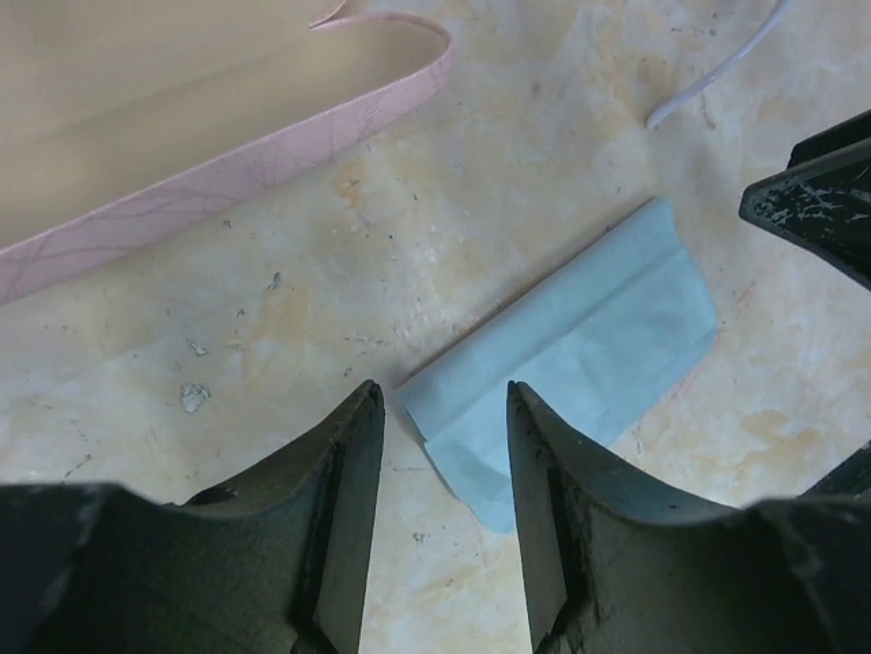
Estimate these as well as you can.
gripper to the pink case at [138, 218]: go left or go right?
Left.
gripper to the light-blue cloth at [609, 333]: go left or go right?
Right.
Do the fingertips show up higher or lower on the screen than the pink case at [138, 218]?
Lower.
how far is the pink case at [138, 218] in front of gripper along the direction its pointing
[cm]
0.8 centimetres.
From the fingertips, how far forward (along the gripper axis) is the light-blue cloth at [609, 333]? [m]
0.055 metres.
